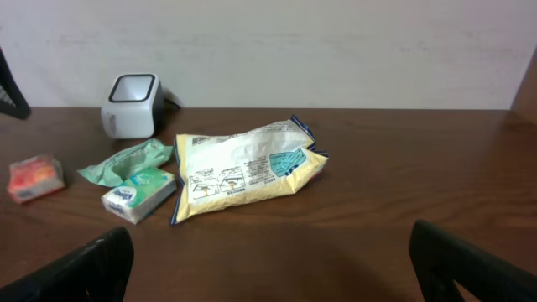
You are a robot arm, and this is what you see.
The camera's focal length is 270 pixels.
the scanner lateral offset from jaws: 231mm left
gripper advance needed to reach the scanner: 381mm
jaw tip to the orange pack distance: 388mm
